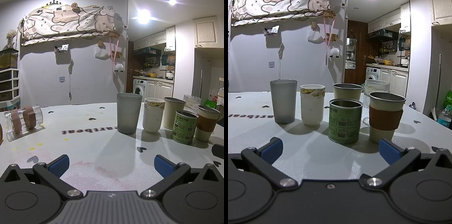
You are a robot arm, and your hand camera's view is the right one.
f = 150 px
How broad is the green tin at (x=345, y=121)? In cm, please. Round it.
Around 7cm, I'd say.

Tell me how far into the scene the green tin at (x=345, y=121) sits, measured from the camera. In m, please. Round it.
The depth is 0.30m.

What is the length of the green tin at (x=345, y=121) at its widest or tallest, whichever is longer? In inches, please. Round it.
4in, roughly.

